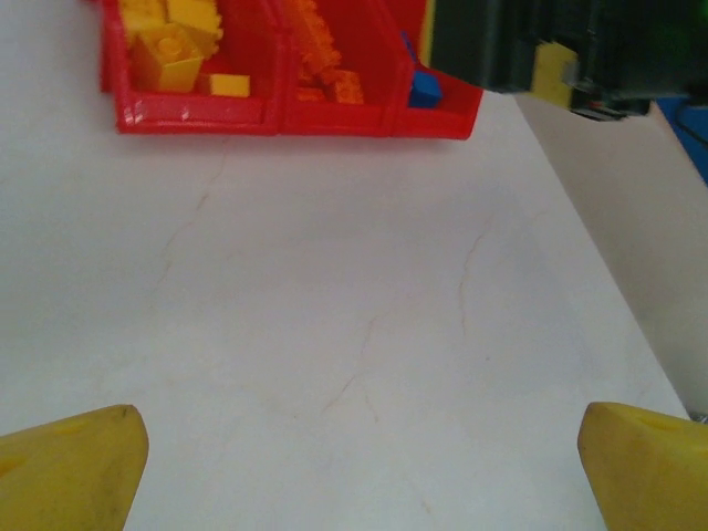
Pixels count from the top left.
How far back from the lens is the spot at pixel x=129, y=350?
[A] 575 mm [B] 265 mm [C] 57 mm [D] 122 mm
[B] 265 mm
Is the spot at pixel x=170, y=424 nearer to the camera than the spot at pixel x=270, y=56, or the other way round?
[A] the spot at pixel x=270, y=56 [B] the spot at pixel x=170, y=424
[B] the spot at pixel x=170, y=424
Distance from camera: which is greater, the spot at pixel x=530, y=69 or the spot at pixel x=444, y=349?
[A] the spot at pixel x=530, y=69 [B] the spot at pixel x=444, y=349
[B] the spot at pixel x=444, y=349
